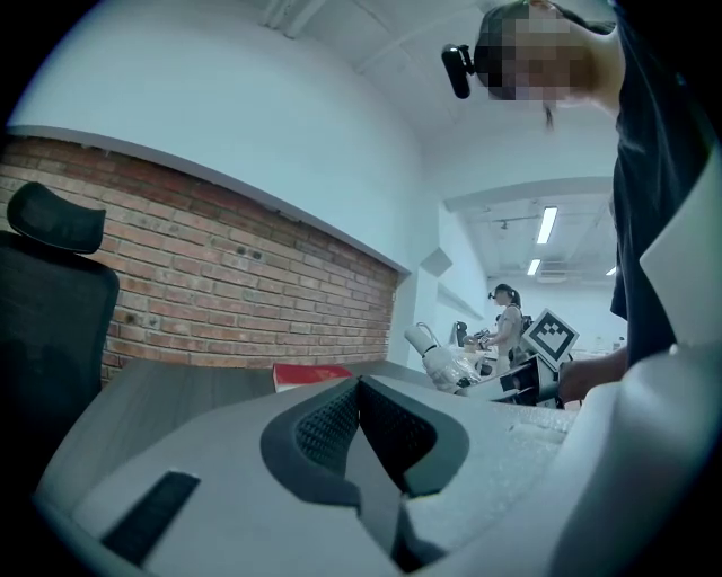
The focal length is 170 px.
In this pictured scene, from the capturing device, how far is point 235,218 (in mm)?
617

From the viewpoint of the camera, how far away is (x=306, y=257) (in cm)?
86.7

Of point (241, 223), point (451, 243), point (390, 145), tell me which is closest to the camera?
point (241, 223)

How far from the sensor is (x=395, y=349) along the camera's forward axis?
1.31 m

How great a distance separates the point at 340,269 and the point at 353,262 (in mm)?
126

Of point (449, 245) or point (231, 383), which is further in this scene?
point (449, 245)

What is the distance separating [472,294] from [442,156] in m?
2.55

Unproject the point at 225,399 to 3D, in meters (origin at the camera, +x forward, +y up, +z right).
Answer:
(0.323, -0.281, -0.342)

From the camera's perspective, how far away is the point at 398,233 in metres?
1.22

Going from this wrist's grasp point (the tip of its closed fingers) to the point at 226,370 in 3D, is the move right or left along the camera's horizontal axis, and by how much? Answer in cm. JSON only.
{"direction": "left", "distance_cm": 47.5}

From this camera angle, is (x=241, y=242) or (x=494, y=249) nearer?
(x=241, y=242)

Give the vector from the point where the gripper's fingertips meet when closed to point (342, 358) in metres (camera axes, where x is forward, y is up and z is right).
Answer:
(0.917, -0.383, -0.114)

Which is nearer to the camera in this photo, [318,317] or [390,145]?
[318,317]

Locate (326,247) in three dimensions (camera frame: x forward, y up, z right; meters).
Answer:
(0.953, 0.245, -0.188)

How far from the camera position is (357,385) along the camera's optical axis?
0.10 metres

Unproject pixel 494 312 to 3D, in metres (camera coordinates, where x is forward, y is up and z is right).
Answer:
(4.268, -0.681, 4.012)

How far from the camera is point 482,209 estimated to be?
7.860 ft

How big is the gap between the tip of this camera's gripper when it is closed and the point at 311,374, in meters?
0.51

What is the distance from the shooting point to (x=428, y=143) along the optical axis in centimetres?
157.6

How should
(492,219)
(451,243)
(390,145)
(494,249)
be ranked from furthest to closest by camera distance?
1. (494,249)
2. (492,219)
3. (451,243)
4. (390,145)

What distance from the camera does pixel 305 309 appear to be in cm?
86.3

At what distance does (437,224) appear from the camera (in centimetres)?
125.9

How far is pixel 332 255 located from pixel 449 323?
92.77 inches

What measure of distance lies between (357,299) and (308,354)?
0.46 meters

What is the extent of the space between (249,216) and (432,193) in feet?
4.80

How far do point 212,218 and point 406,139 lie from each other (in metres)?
1.90

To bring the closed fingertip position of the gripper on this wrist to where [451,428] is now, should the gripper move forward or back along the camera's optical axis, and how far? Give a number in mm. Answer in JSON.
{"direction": "back", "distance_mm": 61}
